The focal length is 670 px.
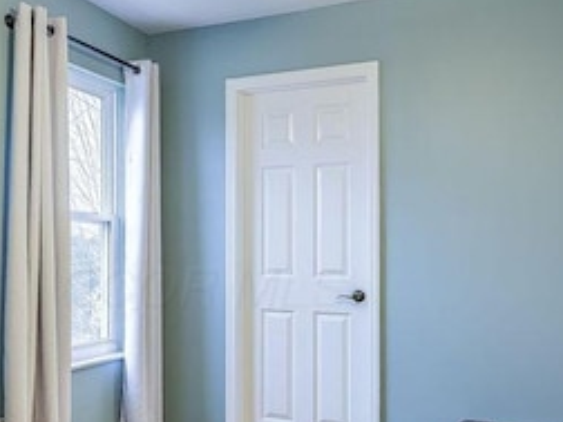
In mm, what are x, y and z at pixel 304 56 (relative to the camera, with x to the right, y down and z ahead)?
(98, -789, 3649)

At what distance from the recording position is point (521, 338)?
3158 mm

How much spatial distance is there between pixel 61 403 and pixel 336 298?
151cm

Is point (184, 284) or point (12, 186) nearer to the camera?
point (12, 186)

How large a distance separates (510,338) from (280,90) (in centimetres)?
172

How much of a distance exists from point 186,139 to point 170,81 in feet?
1.17

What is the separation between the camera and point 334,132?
364 cm

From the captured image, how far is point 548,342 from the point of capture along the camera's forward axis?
3.12m

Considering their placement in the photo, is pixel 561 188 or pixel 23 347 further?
pixel 561 188

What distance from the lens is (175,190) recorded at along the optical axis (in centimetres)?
383

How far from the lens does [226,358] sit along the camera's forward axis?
3.64 m

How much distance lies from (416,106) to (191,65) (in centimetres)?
129

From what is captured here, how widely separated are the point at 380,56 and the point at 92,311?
1.99 meters

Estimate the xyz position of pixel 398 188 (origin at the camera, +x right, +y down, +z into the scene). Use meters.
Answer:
(0.56, -0.09, 3.43)

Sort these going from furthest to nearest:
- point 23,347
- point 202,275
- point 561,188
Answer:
point 202,275
point 561,188
point 23,347

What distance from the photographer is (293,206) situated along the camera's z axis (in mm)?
3687

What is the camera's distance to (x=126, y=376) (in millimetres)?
3474

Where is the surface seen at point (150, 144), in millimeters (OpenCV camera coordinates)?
(-734, -357, 3666)

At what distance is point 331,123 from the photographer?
3.65m

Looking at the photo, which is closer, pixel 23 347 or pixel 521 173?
pixel 23 347

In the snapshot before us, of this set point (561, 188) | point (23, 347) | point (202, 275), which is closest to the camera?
point (23, 347)

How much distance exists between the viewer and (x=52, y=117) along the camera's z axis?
294 centimetres

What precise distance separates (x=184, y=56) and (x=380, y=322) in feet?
6.09
